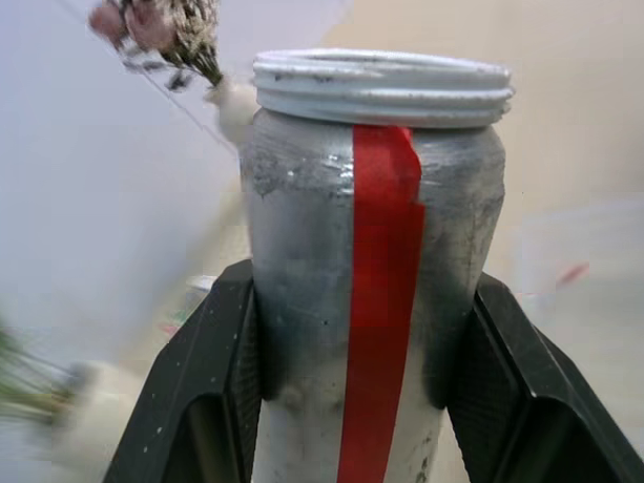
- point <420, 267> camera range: 2.4 inches.
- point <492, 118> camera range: 2.5 inches.
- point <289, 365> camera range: 2.8 inches.
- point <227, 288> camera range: 3.0 inches.
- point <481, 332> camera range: 2.7 inches.
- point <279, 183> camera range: 2.4 inches.
